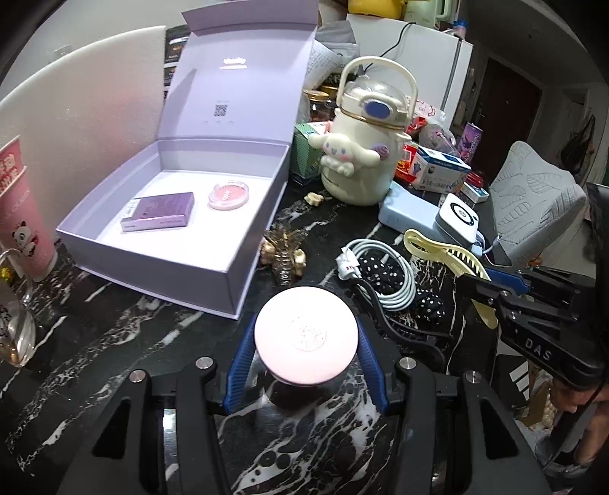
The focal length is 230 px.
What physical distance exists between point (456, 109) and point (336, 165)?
0.77 metres

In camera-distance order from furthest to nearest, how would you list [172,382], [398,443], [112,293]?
[112,293] > [172,382] > [398,443]

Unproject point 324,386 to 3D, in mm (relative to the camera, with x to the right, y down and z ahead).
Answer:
(15, 94, 152)

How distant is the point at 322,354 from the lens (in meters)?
0.10

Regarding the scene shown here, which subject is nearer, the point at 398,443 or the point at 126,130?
the point at 398,443

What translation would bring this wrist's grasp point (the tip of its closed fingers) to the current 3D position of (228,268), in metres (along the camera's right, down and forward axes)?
(-0.047, -0.028, 0.012)

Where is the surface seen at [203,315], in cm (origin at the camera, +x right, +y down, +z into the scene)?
(-8.3, 4.8, 17.8)

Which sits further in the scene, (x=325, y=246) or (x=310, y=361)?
(x=325, y=246)

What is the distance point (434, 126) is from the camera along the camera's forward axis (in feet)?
1.74

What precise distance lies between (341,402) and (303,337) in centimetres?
8.4

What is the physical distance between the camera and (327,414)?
13.7 centimetres

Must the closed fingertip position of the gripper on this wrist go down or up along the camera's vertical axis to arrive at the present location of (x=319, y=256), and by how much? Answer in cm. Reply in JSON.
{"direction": "up", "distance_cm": 3.6}

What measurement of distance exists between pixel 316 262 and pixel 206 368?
17.1cm

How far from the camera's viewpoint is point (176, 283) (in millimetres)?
158

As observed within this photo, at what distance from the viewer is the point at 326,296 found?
0.12 metres

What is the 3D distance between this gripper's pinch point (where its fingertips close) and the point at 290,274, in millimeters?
77

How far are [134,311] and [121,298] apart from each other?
0.02 m

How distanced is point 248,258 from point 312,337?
0.11 metres

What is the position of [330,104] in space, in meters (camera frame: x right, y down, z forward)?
(0.060, -0.331, 0.424)

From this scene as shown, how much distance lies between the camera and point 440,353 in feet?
0.50

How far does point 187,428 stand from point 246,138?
1.071ft

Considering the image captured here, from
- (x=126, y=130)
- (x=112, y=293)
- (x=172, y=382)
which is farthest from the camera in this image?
(x=126, y=130)

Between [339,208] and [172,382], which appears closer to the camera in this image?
[172,382]

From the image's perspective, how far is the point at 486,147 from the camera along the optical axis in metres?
2.22

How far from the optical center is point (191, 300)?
0.17 meters

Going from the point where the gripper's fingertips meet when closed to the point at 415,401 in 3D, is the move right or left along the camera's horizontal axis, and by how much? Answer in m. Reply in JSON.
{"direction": "right", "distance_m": 0.035}

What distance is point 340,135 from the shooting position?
0.23 metres
